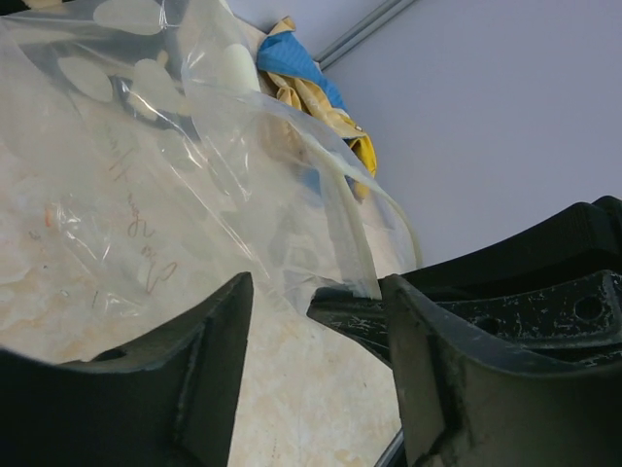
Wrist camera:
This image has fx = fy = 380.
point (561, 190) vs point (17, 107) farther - Point (561, 190).
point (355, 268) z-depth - 17.2 cm.
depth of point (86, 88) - 34.3 cm.
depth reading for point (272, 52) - 62.3 cm.
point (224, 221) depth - 42.6 cm.
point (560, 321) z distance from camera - 12.0 cm.
